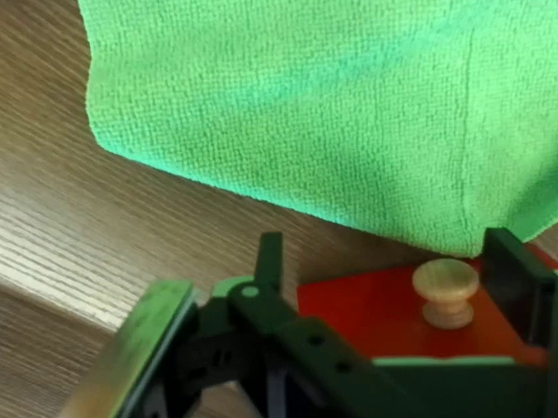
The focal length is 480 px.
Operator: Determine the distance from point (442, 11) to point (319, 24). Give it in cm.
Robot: 4.7 centimeters
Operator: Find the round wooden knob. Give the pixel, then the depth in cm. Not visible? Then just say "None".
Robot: (446, 287), 14.6 centimeters
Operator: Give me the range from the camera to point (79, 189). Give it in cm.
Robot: 21.8 centimeters
